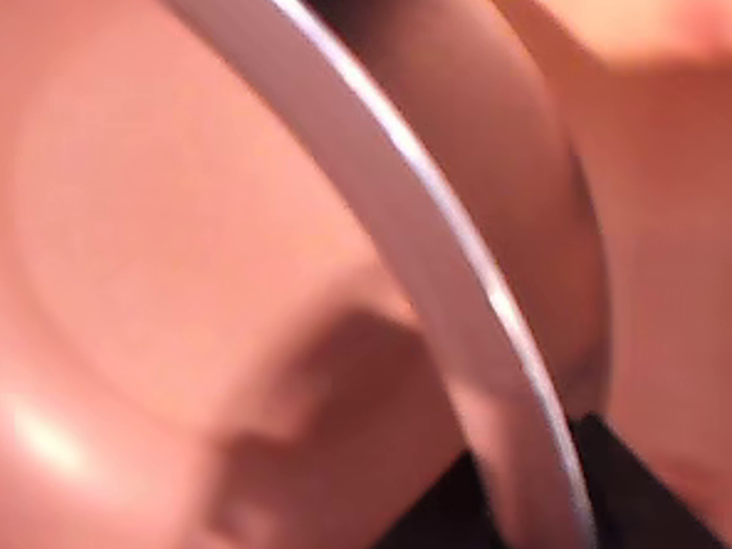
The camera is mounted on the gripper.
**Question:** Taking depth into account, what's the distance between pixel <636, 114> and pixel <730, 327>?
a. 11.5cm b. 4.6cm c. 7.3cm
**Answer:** c.

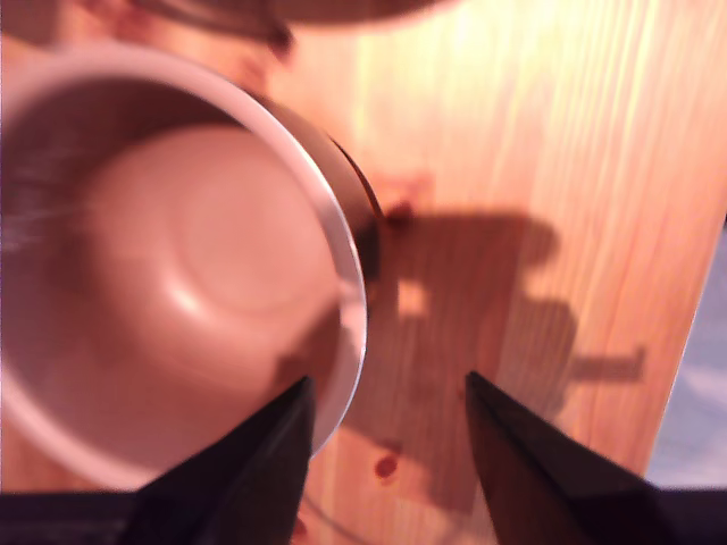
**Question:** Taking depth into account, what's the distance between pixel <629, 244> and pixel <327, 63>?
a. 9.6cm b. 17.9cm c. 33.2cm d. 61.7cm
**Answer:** b.

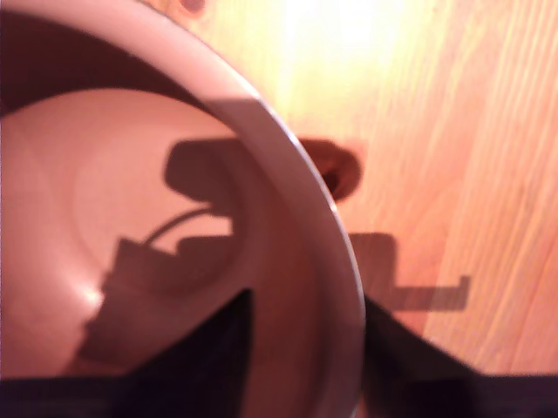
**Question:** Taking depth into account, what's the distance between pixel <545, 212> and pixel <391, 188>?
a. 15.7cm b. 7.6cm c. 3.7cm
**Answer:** b.

